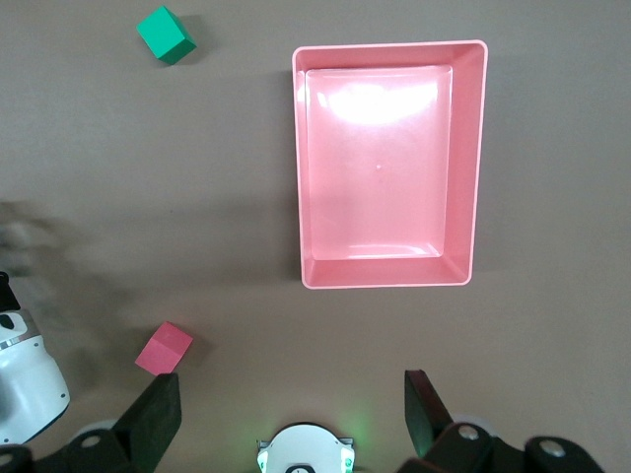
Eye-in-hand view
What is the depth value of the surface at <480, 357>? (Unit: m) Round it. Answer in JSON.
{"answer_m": 0.69}
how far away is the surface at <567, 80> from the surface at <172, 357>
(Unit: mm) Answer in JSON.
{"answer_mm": 756}
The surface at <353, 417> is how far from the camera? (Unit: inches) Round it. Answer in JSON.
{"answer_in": 29}
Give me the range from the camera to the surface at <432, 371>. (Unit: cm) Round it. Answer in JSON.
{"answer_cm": 70}
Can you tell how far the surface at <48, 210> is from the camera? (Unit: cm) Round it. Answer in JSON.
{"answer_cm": 63}
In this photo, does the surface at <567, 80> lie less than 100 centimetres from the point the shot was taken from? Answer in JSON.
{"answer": true}
